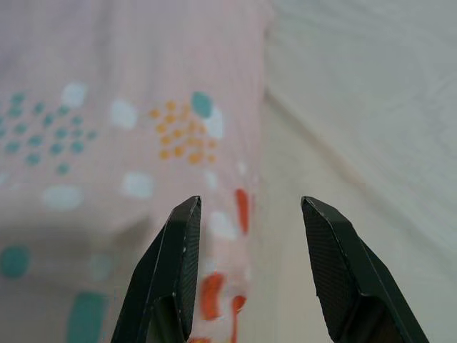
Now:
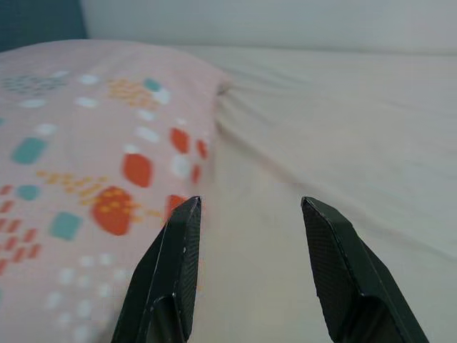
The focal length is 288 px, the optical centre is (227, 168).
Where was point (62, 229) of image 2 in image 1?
hidden
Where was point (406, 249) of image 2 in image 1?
[444, 265]
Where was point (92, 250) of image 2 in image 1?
hidden
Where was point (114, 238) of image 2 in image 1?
hidden
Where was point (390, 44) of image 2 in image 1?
out of view
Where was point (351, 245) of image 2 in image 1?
on the gripper
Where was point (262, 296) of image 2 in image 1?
[306, 313]
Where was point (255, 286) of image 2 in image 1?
[300, 302]
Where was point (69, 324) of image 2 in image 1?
out of view
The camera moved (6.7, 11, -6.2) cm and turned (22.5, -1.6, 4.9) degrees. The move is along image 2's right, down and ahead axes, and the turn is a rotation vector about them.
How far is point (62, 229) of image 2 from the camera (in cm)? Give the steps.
Match in image 1: hidden, so can't triangulate
Depth by eye ≈ 19.0 cm
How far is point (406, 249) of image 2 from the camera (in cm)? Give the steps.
Match in image 1: (444, 265)
Lens distortion: small
With the camera's turn undone = (444, 265) rotated by (-22.5, 1.6, -4.9) degrees = (527, 397)
Shift in y = 397 − 249 = 148 px
Pixels from centre = 397 − 168 = 229 px
Depth = (focal length × move down − pixels from centre × move ahead) ÷ shift = (288 × 11 − 229 × (-6.2)) ÷ 148 = (3168 − (-1419.8)) ÷ 148 = 4587.8 ÷ 148 = 31.0 cm
